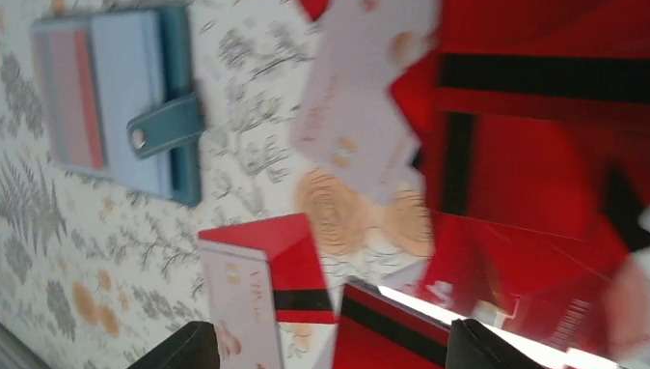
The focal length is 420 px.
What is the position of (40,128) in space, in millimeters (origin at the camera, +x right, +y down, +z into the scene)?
(-229, -44, 332)

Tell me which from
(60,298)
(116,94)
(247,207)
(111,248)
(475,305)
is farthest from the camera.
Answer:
(60,298)

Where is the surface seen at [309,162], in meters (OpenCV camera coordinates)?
(-0.007, -0.009, 0.180)

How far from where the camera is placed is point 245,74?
0.19 m

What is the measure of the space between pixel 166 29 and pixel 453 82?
0.14m

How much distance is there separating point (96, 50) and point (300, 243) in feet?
0.54

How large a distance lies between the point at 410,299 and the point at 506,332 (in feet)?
0.12

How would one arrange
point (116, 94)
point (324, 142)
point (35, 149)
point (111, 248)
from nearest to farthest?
point (324, 142)
point (116, 94)
point (111, 248)
point (35, 149)

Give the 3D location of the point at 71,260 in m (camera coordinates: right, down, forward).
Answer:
(-0.217, 0.065, 0.352)

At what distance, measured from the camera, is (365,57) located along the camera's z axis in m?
0.15

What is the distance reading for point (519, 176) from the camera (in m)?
0.13

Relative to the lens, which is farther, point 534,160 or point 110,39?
point 110,39

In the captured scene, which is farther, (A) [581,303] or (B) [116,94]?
(B) [116,94]

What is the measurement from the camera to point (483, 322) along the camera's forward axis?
14.7cm

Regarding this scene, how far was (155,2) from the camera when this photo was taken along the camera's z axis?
8.55 inches

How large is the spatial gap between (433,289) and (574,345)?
49 millimetres

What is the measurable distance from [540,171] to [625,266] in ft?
0.12

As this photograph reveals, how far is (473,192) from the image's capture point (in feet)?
0.46

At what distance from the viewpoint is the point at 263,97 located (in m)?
0.19

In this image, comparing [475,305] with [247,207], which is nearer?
[475,305]

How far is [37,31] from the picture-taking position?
0.27m

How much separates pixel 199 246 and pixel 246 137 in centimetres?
7.8

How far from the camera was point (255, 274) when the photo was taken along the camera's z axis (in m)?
0.21
